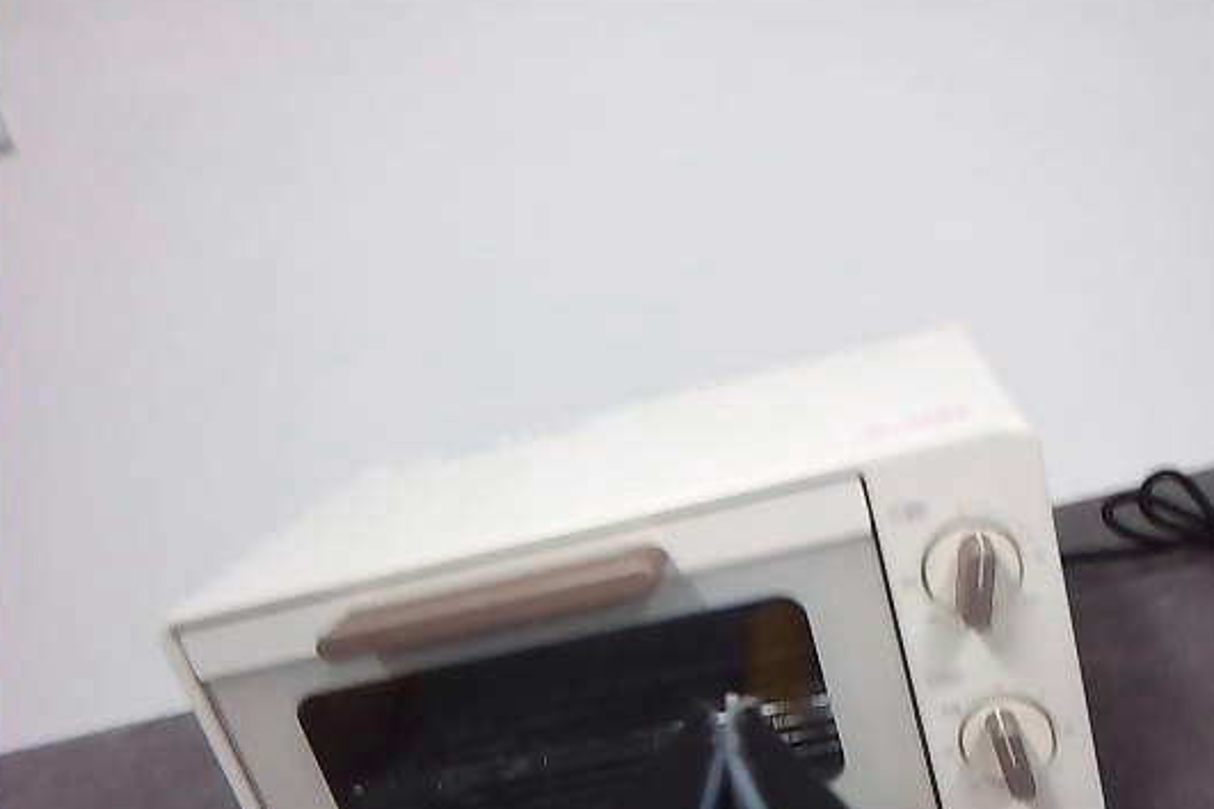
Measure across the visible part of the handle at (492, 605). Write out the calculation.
Actual span ~ 13.6 cm
Endpoints: (318, 643), (665, 568)
Span in the image = sqrt((665 - 318)**2 + (643 - 568)**2) = 355 px
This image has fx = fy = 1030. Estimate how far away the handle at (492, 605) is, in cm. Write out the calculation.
Depth = focal length * actual span / span in the image = 1030 * 13.6 / 355 = 39.5 cm
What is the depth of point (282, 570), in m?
0.451
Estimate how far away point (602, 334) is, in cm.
79.6
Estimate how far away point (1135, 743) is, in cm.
52.1
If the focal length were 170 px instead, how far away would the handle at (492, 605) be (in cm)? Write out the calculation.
Depth = focal length * actual span / span in the image = 170 * 13.6 / 355 = 6.5 cm
